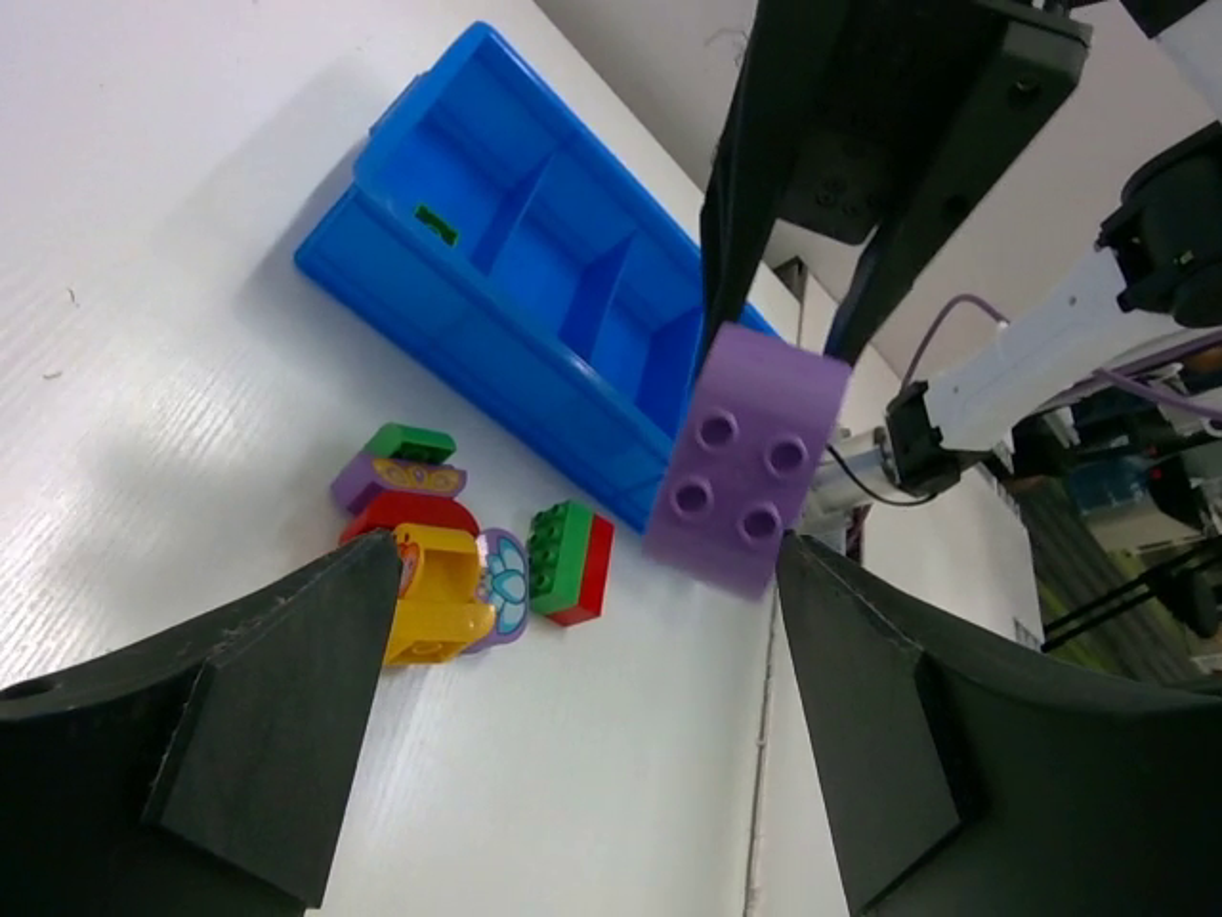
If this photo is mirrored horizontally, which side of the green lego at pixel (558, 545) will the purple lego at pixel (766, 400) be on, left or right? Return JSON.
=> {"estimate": "left"}
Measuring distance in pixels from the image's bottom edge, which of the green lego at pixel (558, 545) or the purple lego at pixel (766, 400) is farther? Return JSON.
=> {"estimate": "the purple lego"}
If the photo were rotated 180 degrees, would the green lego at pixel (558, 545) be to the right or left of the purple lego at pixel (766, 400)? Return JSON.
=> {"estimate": "right"}
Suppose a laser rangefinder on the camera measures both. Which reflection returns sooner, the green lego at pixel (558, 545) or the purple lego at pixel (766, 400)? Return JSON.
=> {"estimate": "the purple lego"}
